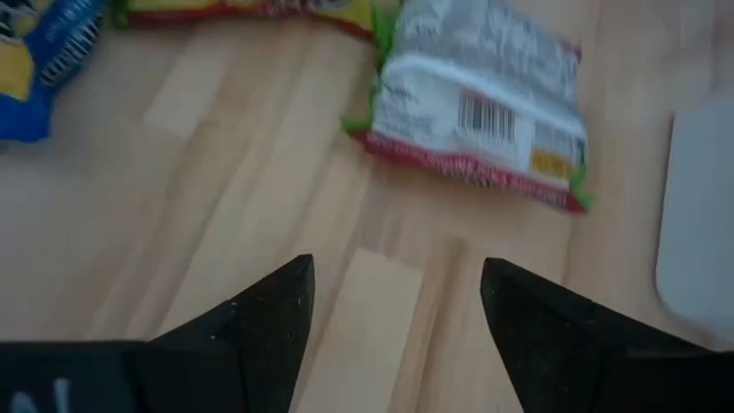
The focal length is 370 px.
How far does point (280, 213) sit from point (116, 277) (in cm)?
7.4

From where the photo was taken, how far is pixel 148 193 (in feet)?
0.545

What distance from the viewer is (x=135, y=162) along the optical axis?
0.167 metres

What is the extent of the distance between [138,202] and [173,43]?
0.272 ft

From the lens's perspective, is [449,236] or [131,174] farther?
[449,236]

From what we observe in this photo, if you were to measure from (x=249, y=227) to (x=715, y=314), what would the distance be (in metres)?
0.285

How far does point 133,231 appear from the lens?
0.161m

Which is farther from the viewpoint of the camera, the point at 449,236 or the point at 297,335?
the point at 449,236

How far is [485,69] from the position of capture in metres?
0.184

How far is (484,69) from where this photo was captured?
0.184 m

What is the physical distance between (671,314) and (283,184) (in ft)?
0.913

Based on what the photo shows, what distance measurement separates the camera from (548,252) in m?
0.234

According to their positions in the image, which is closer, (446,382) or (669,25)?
(446,382)

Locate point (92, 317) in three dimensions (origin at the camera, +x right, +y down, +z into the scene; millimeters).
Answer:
(-113, 44, 149)

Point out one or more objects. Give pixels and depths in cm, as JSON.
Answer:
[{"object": "face-down silver packet", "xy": [476, 103], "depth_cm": 18.2}]

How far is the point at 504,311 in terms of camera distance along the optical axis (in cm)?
9.1

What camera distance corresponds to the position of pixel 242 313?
0.068 meters

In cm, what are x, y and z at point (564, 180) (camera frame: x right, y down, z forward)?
(10.0, -1.5, 18.9)
